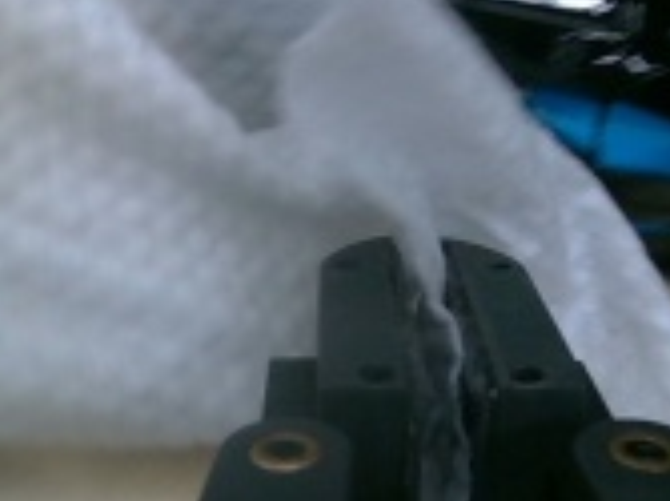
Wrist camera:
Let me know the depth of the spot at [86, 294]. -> About 8.6 cm.
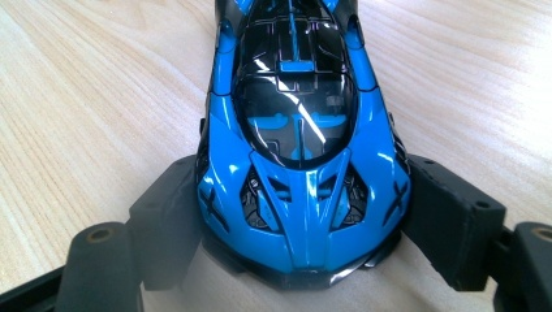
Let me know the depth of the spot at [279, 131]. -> About 8.2 cm.
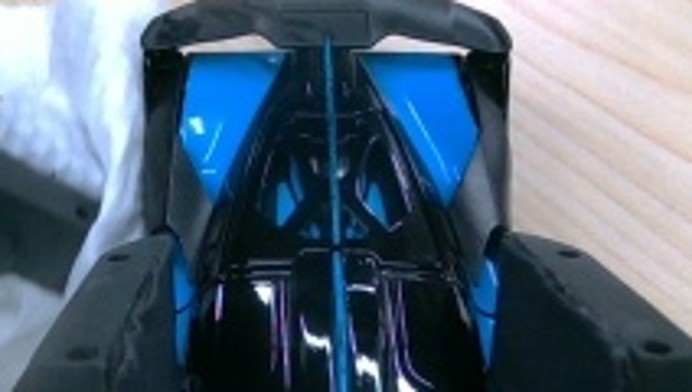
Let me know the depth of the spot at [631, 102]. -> About 17.5 cm.
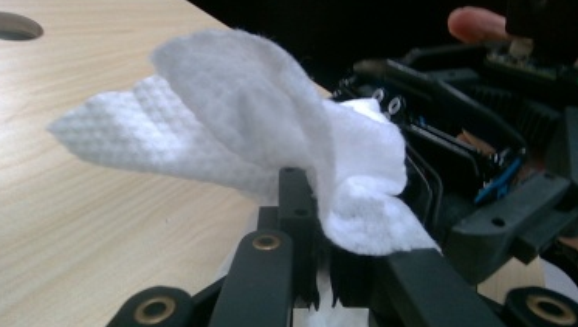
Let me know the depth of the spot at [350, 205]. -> About 7.4 cm.
